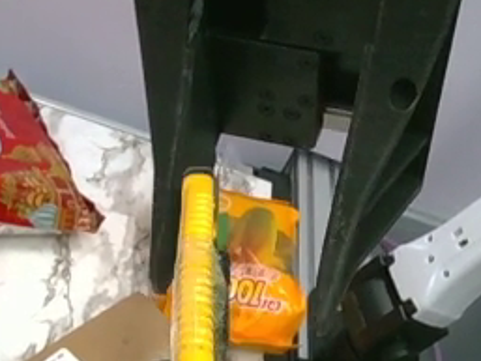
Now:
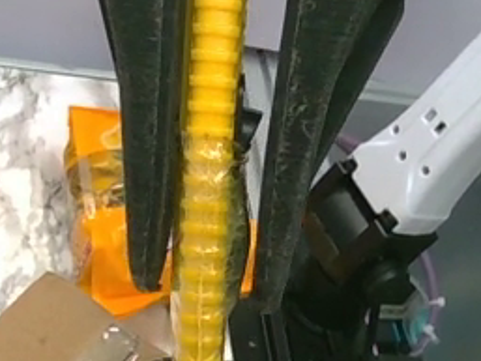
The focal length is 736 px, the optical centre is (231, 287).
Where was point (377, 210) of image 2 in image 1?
[402, 298]
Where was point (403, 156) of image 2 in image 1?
[431, 259]
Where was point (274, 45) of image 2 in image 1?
[339, 159]
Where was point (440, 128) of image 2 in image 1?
[463, 243]
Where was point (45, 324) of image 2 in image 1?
[129, 330]
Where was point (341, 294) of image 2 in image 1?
out of view
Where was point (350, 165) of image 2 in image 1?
[389, 260]
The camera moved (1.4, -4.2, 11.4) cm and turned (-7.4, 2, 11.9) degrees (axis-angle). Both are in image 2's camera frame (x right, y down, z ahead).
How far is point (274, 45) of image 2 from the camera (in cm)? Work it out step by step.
In image 1: (339, 159)
Lens distortion: small
Without the rotation = (339, 159) rotated by (7.4, -2, -11.9) degrees = (277, 42)
Disparity in x = 277 - 274 = 3 px, too small to triangulate
Depth ≈ 75.1 cm
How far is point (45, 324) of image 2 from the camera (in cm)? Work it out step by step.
In image 1: (129, 330)
Lens distortion: small
Without the rotation = (129, 330) rotated by (7.4, -2, -11.9) degrees = (104, 258)
Disparity in y = 258 - 324 = -66 px
Pixels from centre = 258 - 287 = -29 px
Depth = (focal length × move down - pixels from centre × move ahead) / disparity = (736 × (-4.2) - (-29) × 11.4) / (-66) = (-3091.2 - (-330.6)) / (-66) = -2760.6 / (-66) = 41.8 cm
